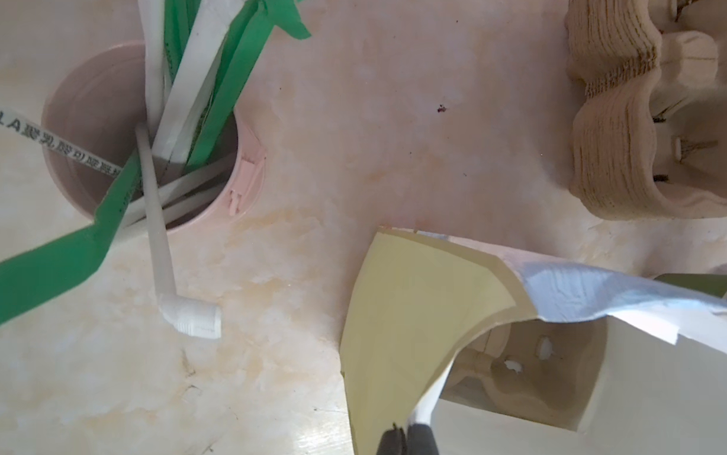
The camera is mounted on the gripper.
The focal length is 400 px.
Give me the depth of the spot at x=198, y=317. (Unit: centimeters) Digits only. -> 14.3
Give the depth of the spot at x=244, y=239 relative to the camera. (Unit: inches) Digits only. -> 13.3
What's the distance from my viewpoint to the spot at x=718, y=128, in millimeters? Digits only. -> 279
